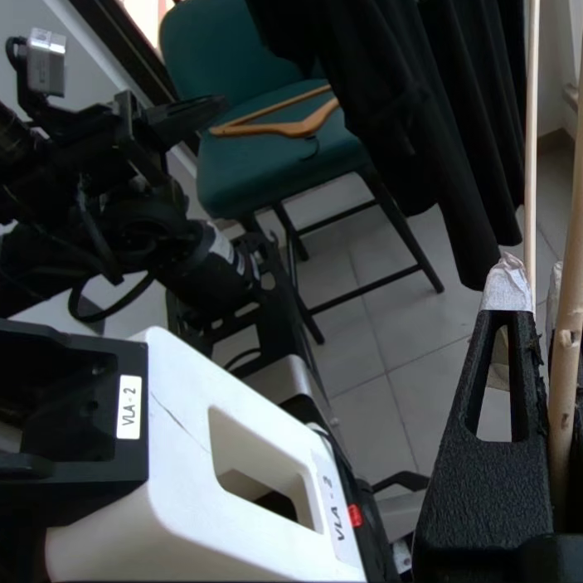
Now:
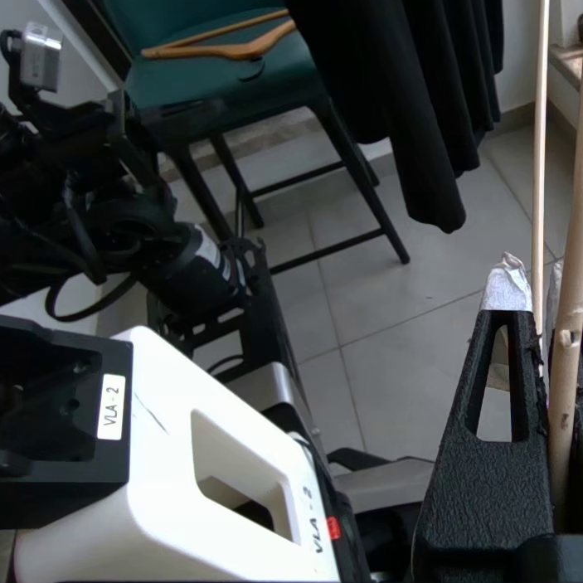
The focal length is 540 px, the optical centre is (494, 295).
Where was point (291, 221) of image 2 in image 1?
[333, 253]
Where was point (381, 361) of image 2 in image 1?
[424, 385]
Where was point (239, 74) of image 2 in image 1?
[298, 154]
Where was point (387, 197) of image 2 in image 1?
[419, 228]
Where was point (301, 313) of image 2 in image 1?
[349, 341]
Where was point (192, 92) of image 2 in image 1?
[258, 170]
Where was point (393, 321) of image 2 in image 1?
[432, 347]
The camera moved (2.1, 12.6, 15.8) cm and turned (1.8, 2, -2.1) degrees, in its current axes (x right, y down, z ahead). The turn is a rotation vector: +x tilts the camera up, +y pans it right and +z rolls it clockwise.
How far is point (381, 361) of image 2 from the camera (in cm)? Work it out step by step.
In image 1: (424, 385)
Lens distortion: small
Without the rotation = (424, 385) rotated by (-1.8, -2, 2.1) degrees = (401, 400)
Shift in y = 400 - 361 = 39 px
Pixels from centre = 400 - 295 = 105 px
Depth = (focal length × move down - pixels from centre × move ahead) / shift = (540 × 12.6 - 105 × 15.8) / 39 = (6804 - 1659) / 39 = 5145 / 39 = 131.9 cm
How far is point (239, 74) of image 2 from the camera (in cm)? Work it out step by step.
In image 1: (298, 154)
Lens distortion: small
Without the rotation = (298, 154) rotated by (-1.8, -2, 2.1) degrees = (283, 163)
Shift in y = 163 - 74 = 89 px
Pixels from centre = 163 - 295 = -132 px
Depth = (focal length × move down - pixels from centre × move ahead) / shift = (540 × 12.6 - (-132) × 15.8) / 89 = (6804 - (-2085.6)) / 89 = 8889.6 / 89 = 99.9 cm
